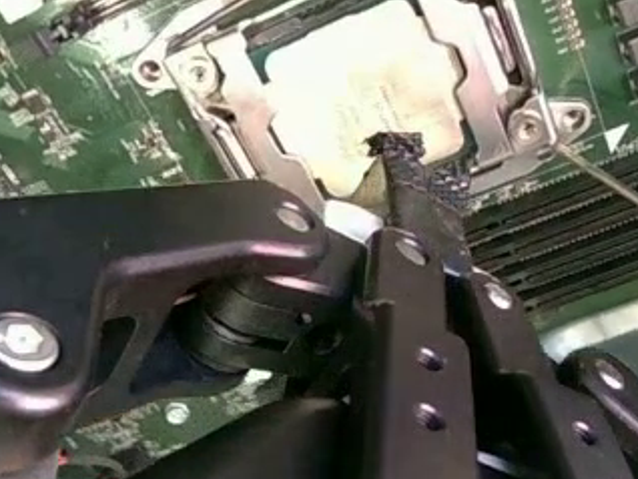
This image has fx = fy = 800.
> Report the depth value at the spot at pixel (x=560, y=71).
Approximately 7.8 in.
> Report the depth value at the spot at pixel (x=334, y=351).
Approximately 4.5 in.
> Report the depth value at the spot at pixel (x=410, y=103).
Approximately 7.8 in.
